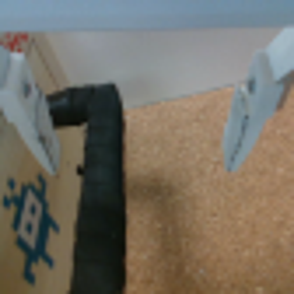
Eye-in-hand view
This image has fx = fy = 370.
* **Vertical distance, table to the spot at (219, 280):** 0.0 inches.
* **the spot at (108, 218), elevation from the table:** 6.1 inches.
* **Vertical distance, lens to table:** 12.9 inches.
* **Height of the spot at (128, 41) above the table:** 3.6 inches.
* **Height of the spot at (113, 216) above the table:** 6.0 inches.
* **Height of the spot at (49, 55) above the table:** 5.4 inches.
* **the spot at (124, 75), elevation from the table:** 2.0 inches.
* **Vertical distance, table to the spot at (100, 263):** 6.1 inches.
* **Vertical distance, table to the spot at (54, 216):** 3.2 inches.
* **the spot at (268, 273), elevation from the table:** 0.0 inches.
